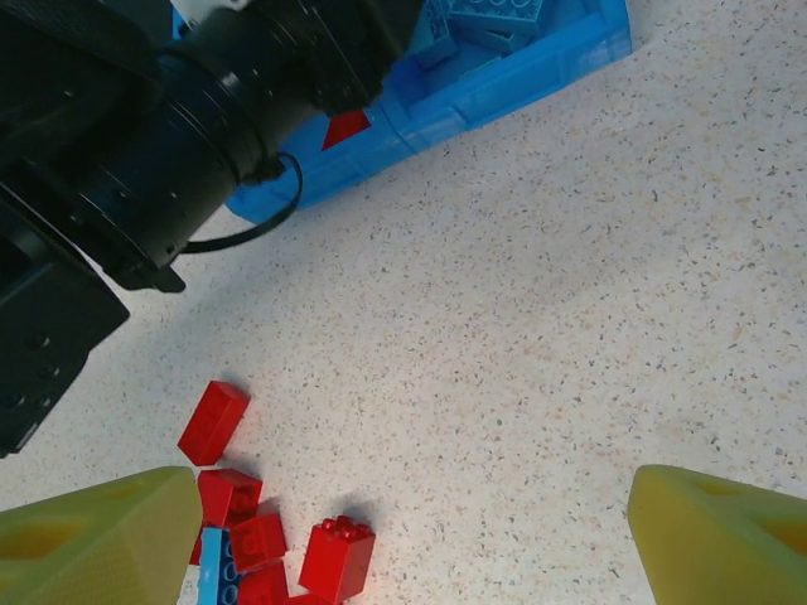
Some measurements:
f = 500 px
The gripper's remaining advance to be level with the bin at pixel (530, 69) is 261 millimeters.
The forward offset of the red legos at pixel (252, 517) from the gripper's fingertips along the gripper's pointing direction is 203 millimeters.
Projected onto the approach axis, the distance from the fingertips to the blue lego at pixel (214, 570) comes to 164 millimeters.
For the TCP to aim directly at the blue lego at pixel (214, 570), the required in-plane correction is 140 millimeters left and 254 millimeters down.
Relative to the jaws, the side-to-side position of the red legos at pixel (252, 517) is 122 millimeters left.
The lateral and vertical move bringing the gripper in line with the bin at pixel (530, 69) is 73 millimeters right and 70 millimeters up.
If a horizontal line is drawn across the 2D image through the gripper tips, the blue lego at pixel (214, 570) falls below it.
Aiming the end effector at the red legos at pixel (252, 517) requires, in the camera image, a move down.
